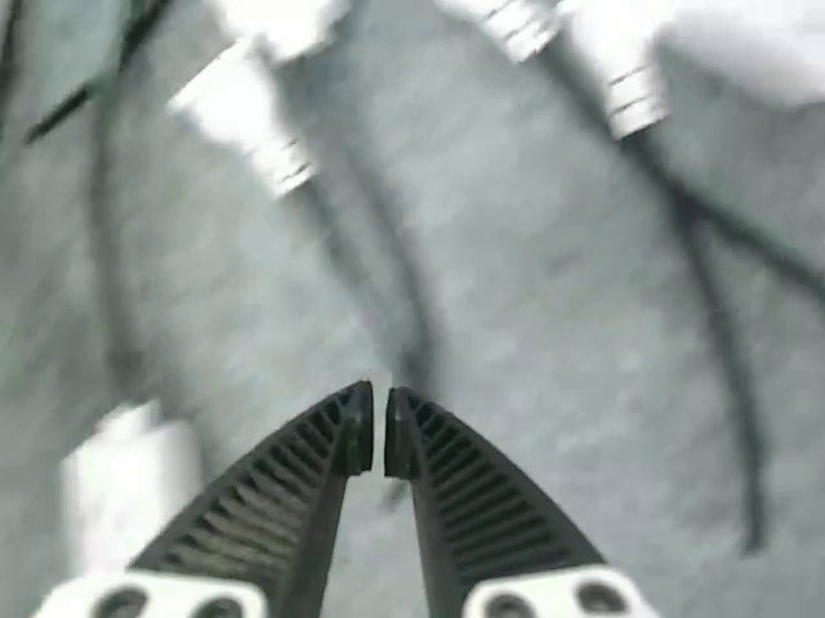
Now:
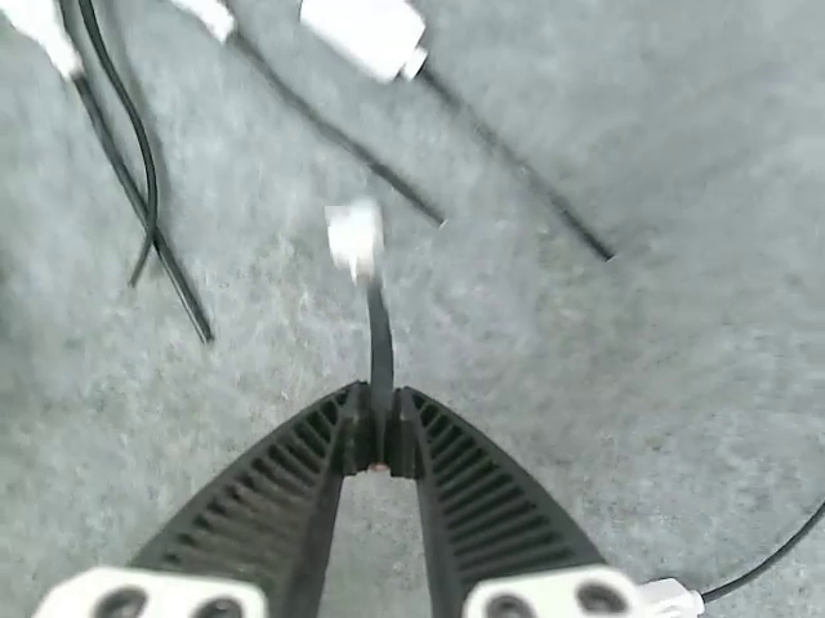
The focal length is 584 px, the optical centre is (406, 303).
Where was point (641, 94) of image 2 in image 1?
out of view
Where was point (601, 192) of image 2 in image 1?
out of view
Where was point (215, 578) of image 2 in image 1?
on the gripper
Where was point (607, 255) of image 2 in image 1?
out of view
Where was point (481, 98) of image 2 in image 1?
out of view
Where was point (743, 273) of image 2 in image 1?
out of view
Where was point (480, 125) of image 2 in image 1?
out of view
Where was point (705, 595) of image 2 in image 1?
out of view
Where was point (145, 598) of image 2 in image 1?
on the gripper
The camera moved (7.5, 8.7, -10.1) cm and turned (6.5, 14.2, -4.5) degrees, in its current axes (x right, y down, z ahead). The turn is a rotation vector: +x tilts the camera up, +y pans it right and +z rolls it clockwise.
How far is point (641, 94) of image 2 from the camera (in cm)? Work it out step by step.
Same point in image 1: out of view, so can't triangulate
Depth by eye ≈ 31.1 cm
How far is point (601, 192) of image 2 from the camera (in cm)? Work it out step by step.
Same point in image 1: out of view, so can't triangulate
Depth by eye ≈ 30.6 cm
